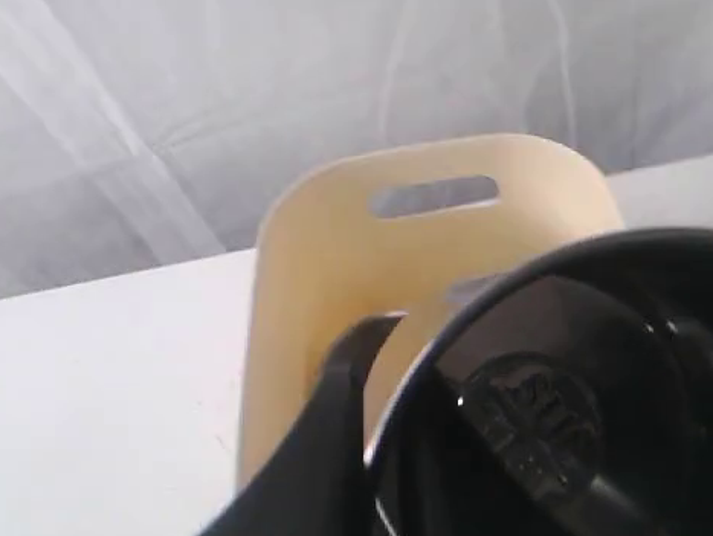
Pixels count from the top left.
the cream bin at 403,246 depth estimate ... 454 mm.
pixel 452,101 depth estimate ... 555 mm.
pixel 608,150 depth estimate ... 604 mm.
pixel 608,78 depth estimate ... 546 mm.
pixel 574,208 depth estimate ... 393 mm.
pixel 307,341 depth estimate ... 408 mm.
depth margin pixel 496,254 over pixel 408,388 ... 351 mm.
measured distance the cream bin at 403,246 to pixel 307,341 ... 88 mm.
